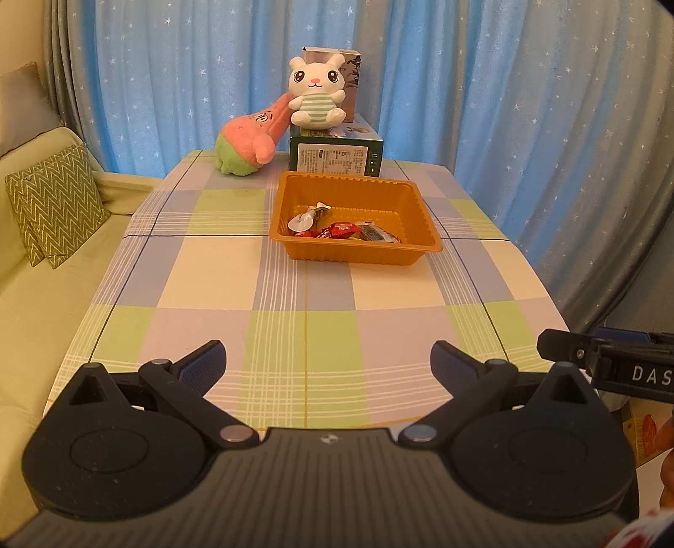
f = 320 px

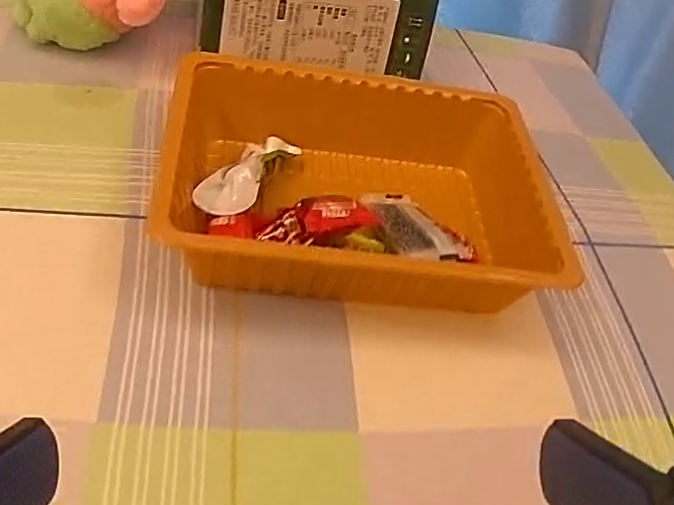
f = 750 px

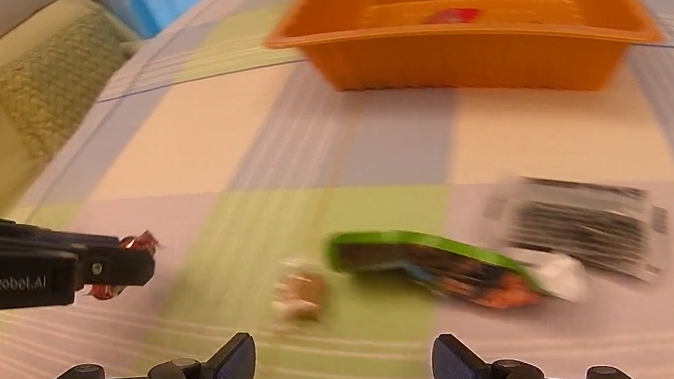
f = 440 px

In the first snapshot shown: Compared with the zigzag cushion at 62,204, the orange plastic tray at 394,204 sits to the right in the photo.
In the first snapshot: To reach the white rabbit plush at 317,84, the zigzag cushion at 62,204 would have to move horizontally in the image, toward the right.
